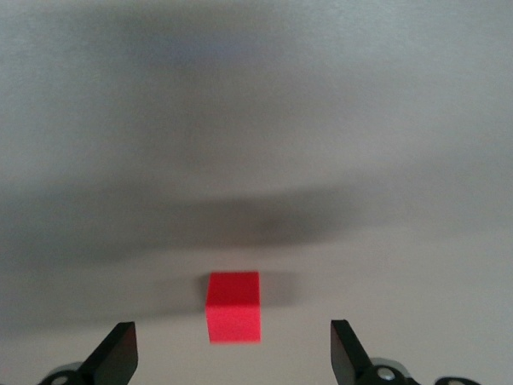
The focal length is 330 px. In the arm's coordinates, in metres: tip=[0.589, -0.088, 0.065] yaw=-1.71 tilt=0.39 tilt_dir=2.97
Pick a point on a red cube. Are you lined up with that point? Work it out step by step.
Red cube: at (232, 307)
Where the gripper would land: (240, 243)
Offset right in the picture ≈ -0.004 m
Offset up in the picture ≈ -0.028 m
Picture right, in the arm's axes = (cos(yaw), sin(yaw)) = (cos(-1.71), sin(-1.71)) = (-0.139, -0.990)
Picture up, in the arm's axes = (-sin(yaw), cos(yaw)) = (0.990, -0.139)
Move = offset right * picture right + offset up * picture up = -0.004 * (-0.139, -0.990) + (-0.028) * (0.990, -0.139) = (-0.027, 0.008) m
New position = tip + move = (0.589, -0.088) + (-0.027, 0.008) = (0.562, -0.080) m
Length of the move = sqrt((-0.027)^2 + 0.008^2) = 0.028 m
Lined up (within 0.02 m)? 0.028 >= 0.02, so no
